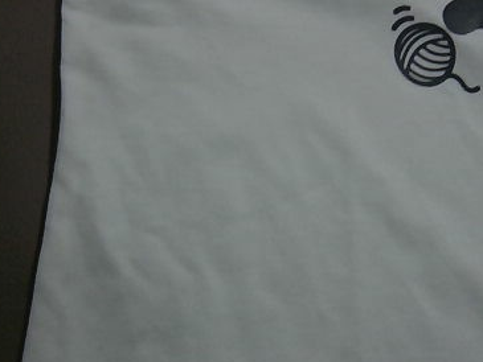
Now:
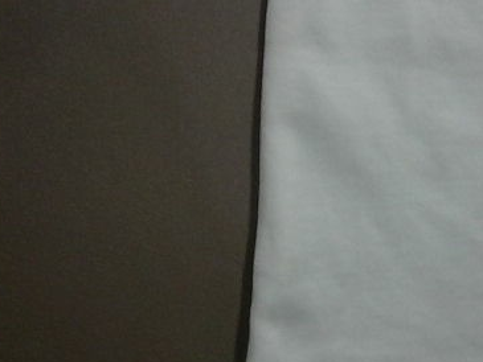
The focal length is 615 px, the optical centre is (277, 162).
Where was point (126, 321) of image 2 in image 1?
out of view
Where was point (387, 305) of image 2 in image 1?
out of view
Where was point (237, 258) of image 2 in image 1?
out of view
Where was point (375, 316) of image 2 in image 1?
out of view
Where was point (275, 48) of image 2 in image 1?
out of view
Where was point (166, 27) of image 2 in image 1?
out of view
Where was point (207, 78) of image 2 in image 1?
out of view
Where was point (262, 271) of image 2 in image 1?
out of view
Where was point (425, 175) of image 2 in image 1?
out of view
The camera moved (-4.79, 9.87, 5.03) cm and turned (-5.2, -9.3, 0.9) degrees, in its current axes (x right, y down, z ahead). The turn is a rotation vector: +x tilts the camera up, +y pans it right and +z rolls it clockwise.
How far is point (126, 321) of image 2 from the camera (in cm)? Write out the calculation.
Same point in image 1: out of view, so can't triangulate
Depth: about 15.5 cm
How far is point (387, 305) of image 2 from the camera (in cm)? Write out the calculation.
Same point in image 1: out of view, so can't triangulate
Depth: about 16.6 cm
